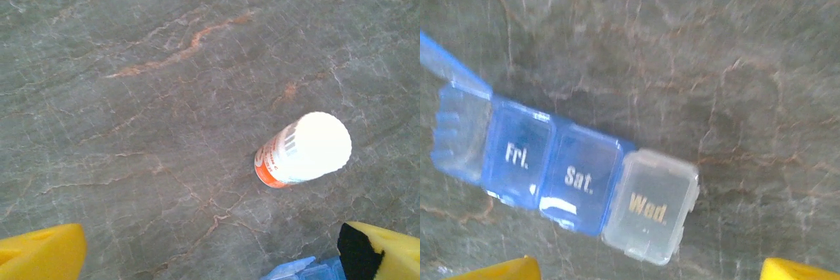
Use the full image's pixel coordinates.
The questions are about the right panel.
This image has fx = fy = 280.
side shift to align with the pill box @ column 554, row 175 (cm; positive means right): -4
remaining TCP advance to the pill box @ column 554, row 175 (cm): 3
